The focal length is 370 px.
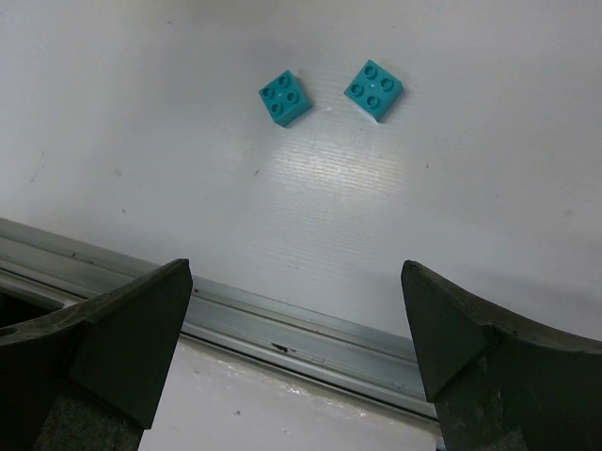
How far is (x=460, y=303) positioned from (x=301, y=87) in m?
0.26

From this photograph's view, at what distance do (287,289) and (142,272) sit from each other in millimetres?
168

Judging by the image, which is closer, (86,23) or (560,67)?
(560,67)

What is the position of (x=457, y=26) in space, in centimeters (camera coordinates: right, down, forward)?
(11.0, -14.6, 27.1)

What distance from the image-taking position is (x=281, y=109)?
0.30m

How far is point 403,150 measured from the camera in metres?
0.29

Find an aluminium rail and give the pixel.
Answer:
(282,324)

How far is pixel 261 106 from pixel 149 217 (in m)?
0.16

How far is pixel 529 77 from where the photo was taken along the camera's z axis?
25.7 cm

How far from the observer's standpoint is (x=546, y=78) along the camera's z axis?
0.25 metres

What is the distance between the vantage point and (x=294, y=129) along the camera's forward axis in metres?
0.32

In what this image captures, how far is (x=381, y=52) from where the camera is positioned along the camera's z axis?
29.1cm

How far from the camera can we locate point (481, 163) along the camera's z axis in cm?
26.8

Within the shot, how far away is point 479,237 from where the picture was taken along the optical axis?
0.27 meters

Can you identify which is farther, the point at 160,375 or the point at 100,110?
the point at 100,110

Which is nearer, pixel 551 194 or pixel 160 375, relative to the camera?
pixel 160 375

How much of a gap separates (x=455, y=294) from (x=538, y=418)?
0.04 metres

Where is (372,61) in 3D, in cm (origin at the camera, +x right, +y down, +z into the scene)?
(5.1, -12.9, 29.3)
